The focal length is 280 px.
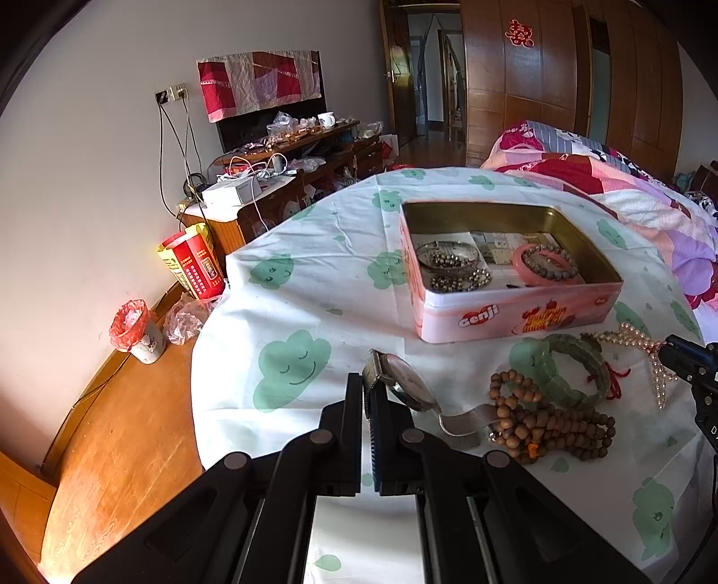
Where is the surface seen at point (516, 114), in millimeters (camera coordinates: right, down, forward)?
(1627, -2044, 2012)

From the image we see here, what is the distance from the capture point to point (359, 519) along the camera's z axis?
109 millimetres

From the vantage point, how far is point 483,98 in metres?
2.09

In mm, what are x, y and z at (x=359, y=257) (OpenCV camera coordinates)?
(-3, -54, 283)

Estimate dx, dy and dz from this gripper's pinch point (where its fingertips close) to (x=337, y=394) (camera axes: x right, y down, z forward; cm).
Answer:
(-1.5, 1.9, 3.7)

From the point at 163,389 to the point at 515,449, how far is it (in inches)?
47.54

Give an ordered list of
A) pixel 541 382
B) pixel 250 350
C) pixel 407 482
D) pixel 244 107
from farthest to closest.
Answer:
1. pixel 244 107
2. pixel 250 350
3. pixel 541 382
4. pixel 407 482

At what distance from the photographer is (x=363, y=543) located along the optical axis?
0.10m

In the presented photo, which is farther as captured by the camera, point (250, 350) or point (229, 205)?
point (229, 205)

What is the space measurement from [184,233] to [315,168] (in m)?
0.75

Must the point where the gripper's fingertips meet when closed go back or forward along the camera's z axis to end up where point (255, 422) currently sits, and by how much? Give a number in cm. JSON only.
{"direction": "forward", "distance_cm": 2.8}

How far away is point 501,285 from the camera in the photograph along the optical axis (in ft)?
0.78

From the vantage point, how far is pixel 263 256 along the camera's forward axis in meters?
0.29

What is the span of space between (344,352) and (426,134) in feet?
14.61

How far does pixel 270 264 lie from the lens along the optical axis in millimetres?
272

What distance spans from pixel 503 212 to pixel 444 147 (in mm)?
3642

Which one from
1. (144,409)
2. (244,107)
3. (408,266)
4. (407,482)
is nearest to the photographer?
(407,482)

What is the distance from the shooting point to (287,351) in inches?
7.52

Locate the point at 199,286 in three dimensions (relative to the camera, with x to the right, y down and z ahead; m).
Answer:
(-0.757, -0.106, 1.131)

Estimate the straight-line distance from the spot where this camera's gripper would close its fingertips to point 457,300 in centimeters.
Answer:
8.6

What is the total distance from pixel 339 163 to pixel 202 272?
3.314 ft

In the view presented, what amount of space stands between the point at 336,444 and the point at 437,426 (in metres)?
0.10

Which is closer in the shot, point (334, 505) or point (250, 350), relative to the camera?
point (334, 505)

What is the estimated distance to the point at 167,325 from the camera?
40.42 inches

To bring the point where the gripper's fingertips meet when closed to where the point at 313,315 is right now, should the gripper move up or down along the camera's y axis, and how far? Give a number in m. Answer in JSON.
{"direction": "up", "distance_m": 0.030}

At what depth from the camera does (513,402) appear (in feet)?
0.44

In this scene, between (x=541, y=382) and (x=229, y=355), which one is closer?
(x=541, y=382)
